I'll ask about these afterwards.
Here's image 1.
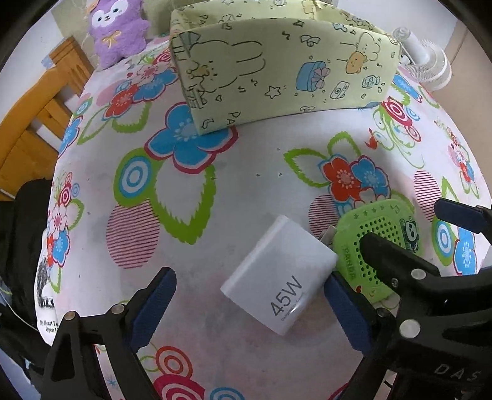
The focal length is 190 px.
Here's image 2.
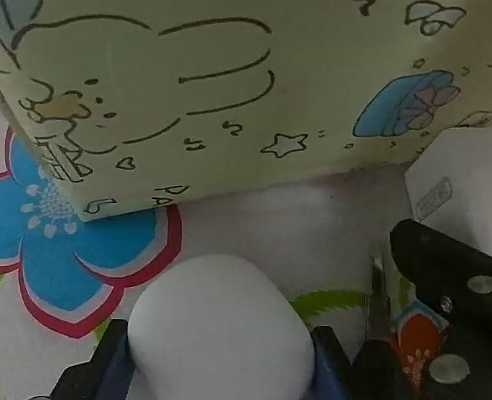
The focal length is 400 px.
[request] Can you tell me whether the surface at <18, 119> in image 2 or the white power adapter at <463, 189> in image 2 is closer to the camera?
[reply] The surface at <18, 119> in image 2.
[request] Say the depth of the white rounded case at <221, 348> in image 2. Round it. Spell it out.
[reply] Four inches.
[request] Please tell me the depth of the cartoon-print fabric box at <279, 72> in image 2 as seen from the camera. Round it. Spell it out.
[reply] Three inches.
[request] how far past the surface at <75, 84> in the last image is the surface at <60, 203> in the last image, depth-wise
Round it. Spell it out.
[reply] Three inches.
